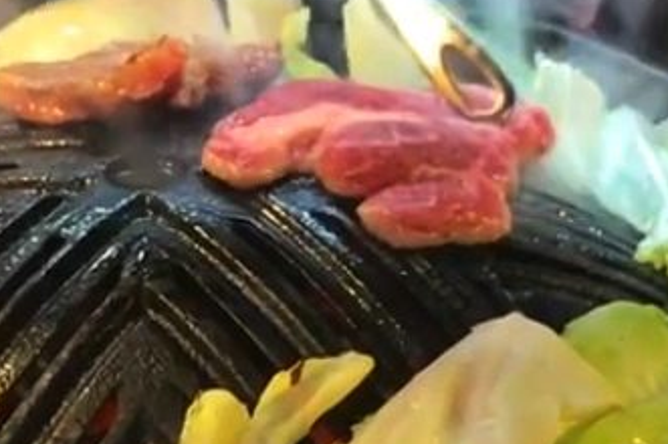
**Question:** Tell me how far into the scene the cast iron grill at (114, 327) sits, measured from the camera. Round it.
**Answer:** 60 centimeters

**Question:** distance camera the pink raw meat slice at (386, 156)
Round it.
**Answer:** 63 centimeters

